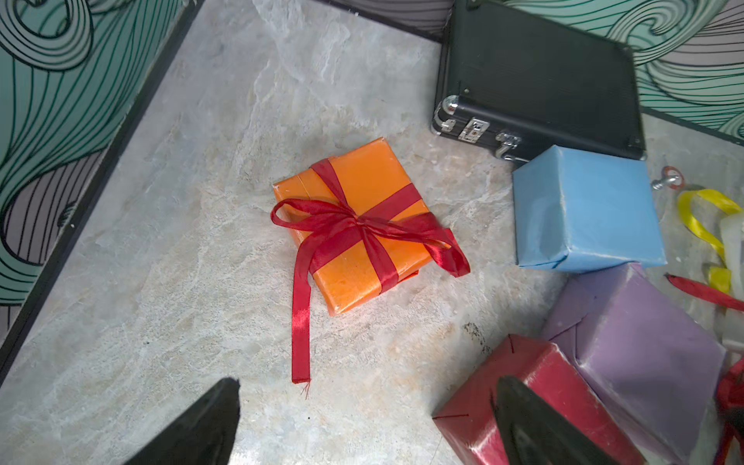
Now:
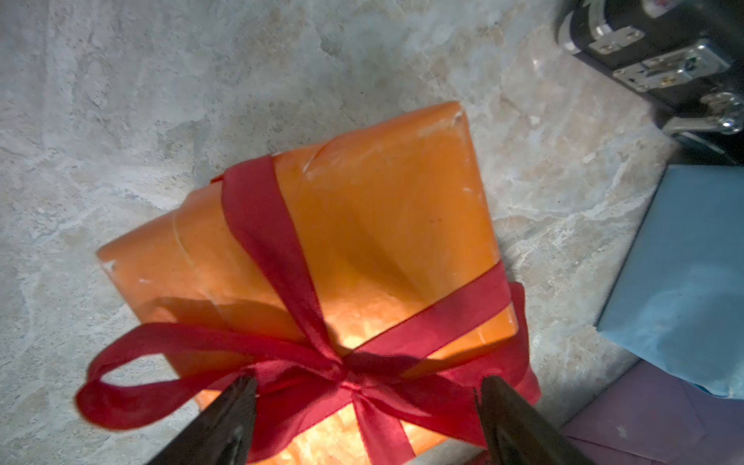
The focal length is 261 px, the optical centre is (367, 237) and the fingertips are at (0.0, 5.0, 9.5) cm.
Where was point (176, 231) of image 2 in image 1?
[298, 176]
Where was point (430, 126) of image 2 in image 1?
[375, 142]
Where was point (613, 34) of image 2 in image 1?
[446, 123]
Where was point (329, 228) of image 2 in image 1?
[348, 174]
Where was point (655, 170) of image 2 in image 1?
[507, 176]
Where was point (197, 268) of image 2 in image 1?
[305, 186]
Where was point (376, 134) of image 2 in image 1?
[359, 148]
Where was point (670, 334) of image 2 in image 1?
[541, 241]
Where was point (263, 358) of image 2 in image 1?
[326, 212]
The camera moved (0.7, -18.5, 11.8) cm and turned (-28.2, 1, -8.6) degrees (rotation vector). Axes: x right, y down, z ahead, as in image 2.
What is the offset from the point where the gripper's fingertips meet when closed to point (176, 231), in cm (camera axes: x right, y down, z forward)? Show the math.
In image 1: (298, 176)
Lens distortion: small
With the camera's turn undone = (298, 176) rotated by (28.2, -1, 8.6) degrees = (296, -8)
Parallax in y = -8 - 231 = -239 px
Pixels from centre = -8 - 237 = -245 px
Depth = (focal length * move down - pixels from centre * move ahead) / parallax = (261 * (-18.5) - (-245) * 11.8) / (-239) = (-4828.5 - (-2891)) / (-239) = -1937.5 / (-239) = 8.1 cm
Right of the camera = (x - centre x) * depth / focal length = (176 - 367) * 8.1 / 261 = -5.9 cm
Down from the camera = (y - centre y) * depth / focal length = (231 - 237) * 8.1 / 261 = -0.2 cm
From the fingertips = (right, down, depth) - fingertips = (-5.9, -0.2, 8.1) - (0.0, 5.0, 9.5) = (-5.9, -5.2, -1.4) cm
Between the fingers? no
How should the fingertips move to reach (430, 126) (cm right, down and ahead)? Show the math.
In image 1: (375, 142)
Lens distortion: small, but non-square pixels can throw off triangulation
Estimated depth ≈ 9.4 cm
Right of the camera ≈ 2.3 cm
Down from the camera ≈ -3.7 cm
From the fingertips = (right, down, depth) - fingertips = (2.3, -3.7, 9.4) - (0.0, 5.0, 9.5) = (2.3, -8.7, -0.1) cm
Between the fingers? no
